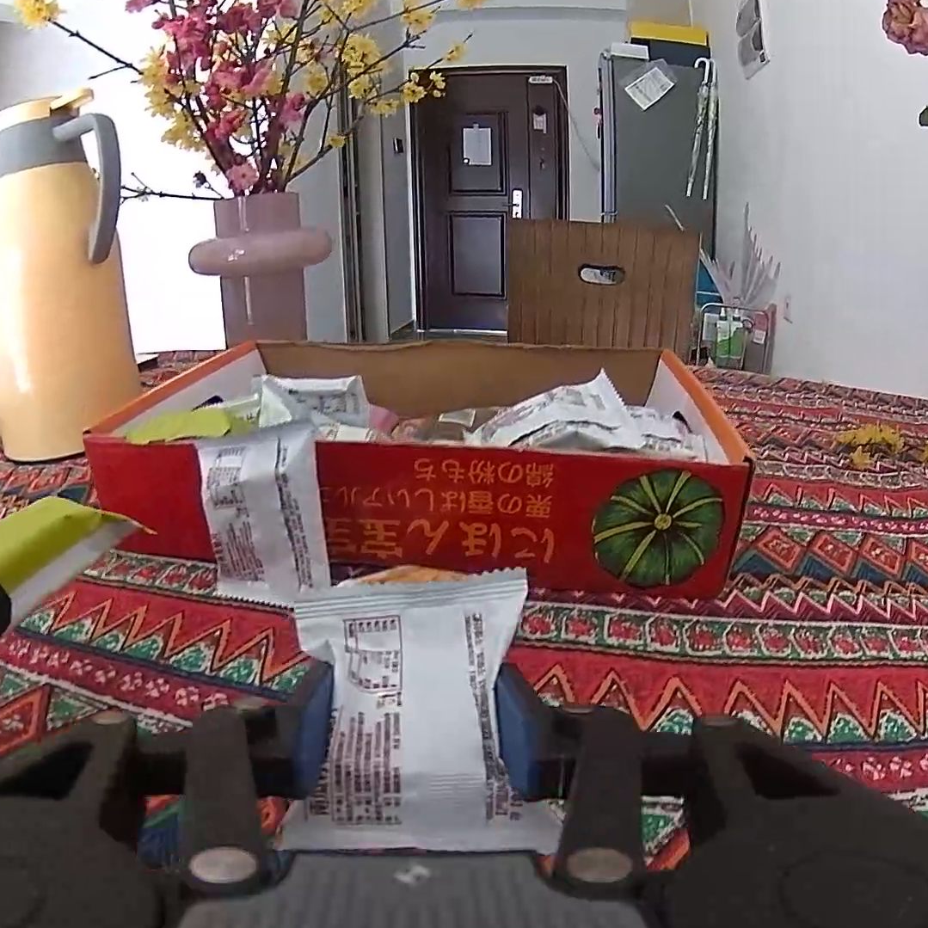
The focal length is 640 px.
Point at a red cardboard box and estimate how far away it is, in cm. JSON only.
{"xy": [586, 521], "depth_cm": 26.7}
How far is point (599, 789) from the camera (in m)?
0.071
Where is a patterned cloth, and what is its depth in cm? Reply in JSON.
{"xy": [907, 618], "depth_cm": 24.6}
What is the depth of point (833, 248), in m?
1.256
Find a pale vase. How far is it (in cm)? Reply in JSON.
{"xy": [262, 249], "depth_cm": 56.8}
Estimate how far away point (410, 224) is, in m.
4.388
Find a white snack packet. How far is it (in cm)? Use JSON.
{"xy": [262, 501], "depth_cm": 26.5}
